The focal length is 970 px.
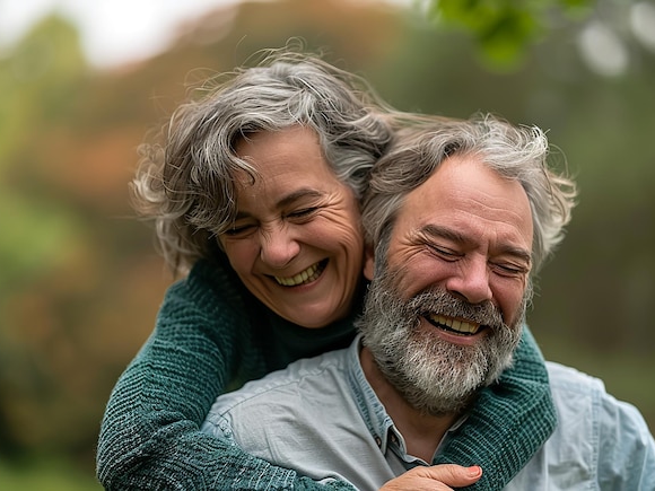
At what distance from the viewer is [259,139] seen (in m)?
2.84

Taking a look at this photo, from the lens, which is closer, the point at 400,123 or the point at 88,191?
the point at 400,123

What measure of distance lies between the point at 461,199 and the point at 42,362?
31.2 ft

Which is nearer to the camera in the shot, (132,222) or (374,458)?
(374,458)

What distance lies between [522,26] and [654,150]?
8.56 meters

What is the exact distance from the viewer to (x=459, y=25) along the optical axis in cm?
440

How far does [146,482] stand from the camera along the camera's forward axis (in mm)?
2457

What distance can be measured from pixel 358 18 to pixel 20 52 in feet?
14.1

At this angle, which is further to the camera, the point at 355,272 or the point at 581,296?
the point at 581,296

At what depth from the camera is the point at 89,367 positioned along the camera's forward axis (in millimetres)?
11116

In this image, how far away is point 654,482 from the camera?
2.81 metres

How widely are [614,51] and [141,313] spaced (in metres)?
6.88

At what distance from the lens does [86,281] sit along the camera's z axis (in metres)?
11.4

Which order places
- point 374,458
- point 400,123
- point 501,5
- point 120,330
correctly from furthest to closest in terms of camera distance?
point 120,330, point 501,5, point 400,123, point 374,458

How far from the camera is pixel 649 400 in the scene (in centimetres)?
1179

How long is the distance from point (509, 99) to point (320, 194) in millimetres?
9948

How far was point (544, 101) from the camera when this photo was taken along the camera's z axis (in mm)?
12550

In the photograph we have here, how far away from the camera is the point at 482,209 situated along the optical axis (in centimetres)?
262

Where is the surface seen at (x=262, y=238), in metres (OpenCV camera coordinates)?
(-0.19, -0.02, 2.83)

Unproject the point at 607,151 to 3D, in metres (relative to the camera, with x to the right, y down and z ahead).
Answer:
(3.49, -1.17, 12.13)

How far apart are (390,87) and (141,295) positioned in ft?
13.1

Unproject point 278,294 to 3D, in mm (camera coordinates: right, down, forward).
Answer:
(-150, 148, 2952)

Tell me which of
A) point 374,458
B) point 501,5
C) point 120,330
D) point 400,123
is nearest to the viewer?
point 374,458
